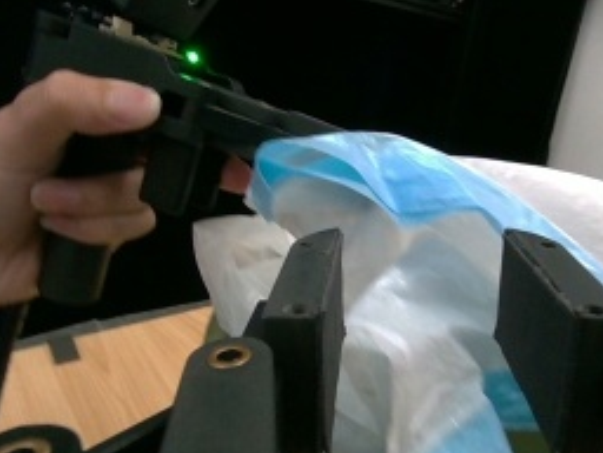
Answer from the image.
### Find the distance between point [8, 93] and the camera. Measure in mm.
1125 mm

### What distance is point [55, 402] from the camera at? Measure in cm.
45.6 cm

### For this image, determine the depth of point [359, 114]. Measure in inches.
63.2 in

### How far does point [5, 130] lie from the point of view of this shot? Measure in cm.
20.2 cm

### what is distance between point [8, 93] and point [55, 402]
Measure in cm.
87.1 cm

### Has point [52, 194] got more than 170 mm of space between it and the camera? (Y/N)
Y

